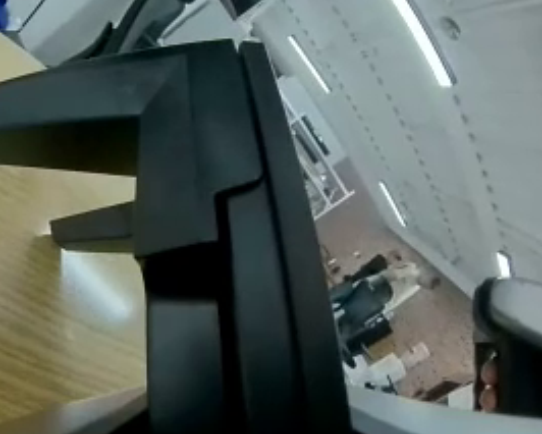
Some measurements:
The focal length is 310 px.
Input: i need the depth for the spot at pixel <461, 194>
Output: 147.2 inches.
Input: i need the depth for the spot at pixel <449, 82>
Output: 84.6 inches.
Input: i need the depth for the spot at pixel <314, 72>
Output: 170.3 inches.
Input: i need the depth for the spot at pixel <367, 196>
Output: 199.6 inches.
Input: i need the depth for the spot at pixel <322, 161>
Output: 190.6 inches.
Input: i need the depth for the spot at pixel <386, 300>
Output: 102.9 inches.
